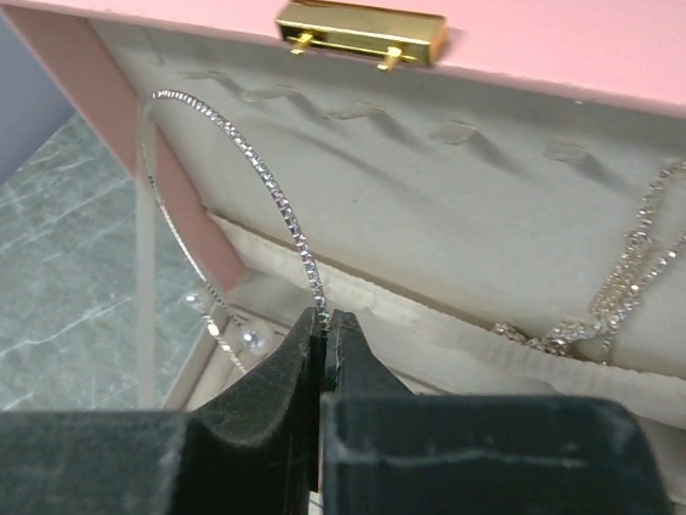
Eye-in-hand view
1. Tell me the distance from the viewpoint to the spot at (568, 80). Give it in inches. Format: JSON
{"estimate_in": 3.2}
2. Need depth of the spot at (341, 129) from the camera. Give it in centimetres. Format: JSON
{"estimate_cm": 15.0}
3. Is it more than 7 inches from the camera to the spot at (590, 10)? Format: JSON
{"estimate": false}
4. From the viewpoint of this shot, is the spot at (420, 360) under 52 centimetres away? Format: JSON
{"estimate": true}
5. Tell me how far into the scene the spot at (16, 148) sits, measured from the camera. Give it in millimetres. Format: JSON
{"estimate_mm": 491}
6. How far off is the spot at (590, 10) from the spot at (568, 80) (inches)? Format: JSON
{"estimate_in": 0.6}
